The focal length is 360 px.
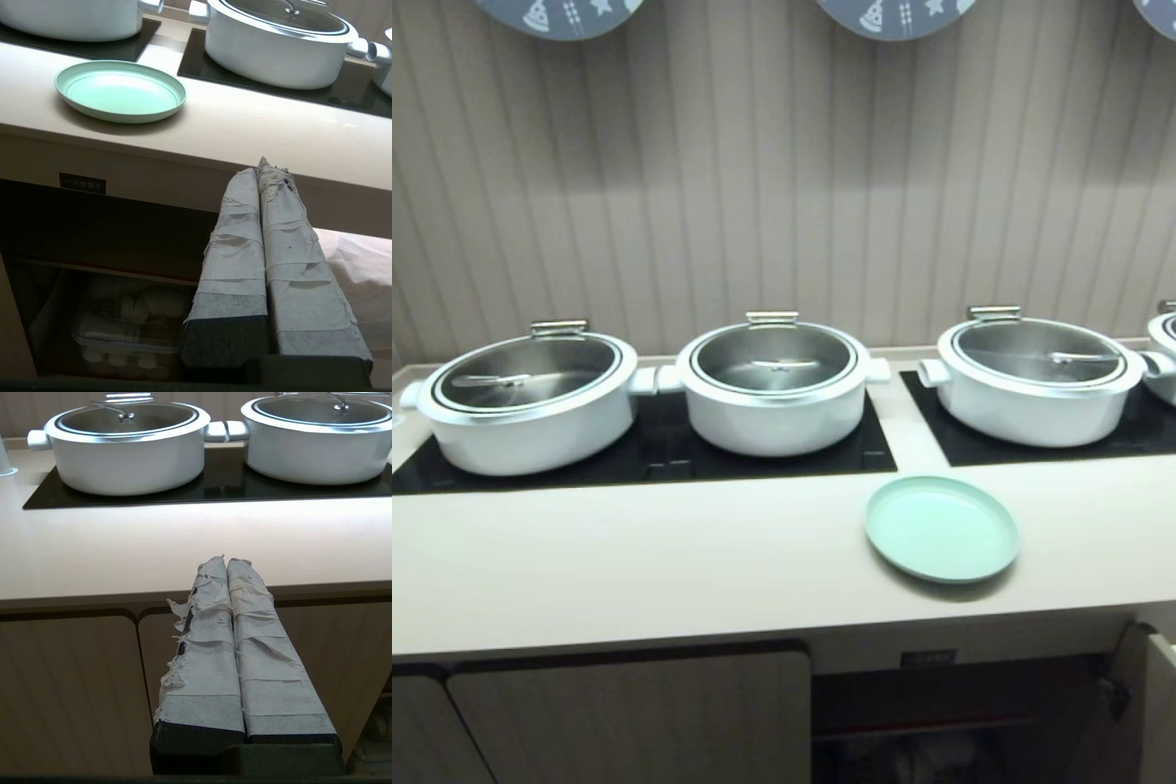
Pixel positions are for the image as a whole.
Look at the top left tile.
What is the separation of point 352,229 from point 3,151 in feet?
1.76

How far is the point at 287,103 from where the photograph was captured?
70.6 cm

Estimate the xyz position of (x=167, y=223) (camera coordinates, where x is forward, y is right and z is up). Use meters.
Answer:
(1.006, -0.076, -0.077)

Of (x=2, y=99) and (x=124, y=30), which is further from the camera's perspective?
(x=124, y=30)

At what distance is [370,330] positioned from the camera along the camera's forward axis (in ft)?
2.75

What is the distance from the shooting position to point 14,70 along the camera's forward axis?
0.62 metres

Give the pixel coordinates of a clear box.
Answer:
(125, 328)

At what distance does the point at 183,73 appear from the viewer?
0.72 meters

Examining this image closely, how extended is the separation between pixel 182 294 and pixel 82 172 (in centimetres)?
66.7

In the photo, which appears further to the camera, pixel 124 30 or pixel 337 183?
pixel 124 30

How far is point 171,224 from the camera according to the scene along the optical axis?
1005mm

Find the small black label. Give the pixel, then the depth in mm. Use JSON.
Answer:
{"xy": [82, 183], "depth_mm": 558}

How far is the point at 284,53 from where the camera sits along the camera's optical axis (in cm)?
68.2

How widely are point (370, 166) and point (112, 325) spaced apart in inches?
31.36

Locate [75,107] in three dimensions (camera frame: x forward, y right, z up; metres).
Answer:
(0.518, -0.168, 0.124)

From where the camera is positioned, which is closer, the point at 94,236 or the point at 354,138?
the point at 354,138

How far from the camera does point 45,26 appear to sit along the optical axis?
723 millimetres

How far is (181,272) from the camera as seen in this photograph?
2.908 ft

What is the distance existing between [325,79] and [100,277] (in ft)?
2.59
